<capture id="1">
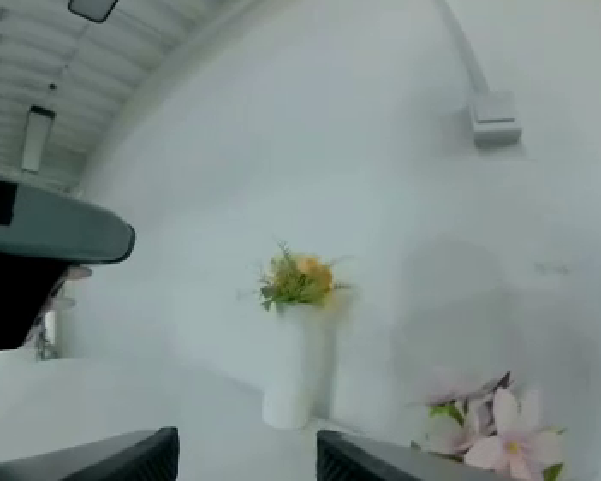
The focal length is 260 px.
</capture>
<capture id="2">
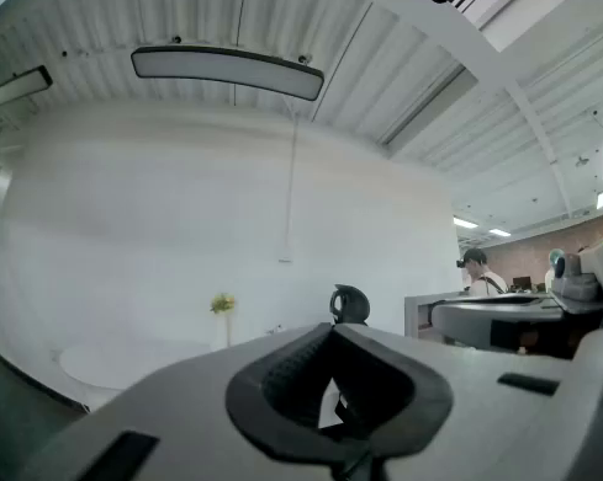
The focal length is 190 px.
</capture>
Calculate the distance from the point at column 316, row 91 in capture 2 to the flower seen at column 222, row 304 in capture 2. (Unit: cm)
132.2

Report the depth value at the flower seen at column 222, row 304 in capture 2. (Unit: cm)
93.8

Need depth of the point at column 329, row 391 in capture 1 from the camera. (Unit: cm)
49.0

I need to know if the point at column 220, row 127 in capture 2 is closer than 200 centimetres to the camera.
yep

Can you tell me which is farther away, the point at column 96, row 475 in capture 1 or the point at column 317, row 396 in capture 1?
point at column 317, row 396 in capture 1

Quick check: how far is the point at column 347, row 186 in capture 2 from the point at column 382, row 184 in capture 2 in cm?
41.6

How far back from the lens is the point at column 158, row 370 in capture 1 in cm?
74.0

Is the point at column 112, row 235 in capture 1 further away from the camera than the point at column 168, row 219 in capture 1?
nope

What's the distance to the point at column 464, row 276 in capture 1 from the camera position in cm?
42.5

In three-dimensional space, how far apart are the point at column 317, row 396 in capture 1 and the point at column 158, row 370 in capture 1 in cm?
60.7

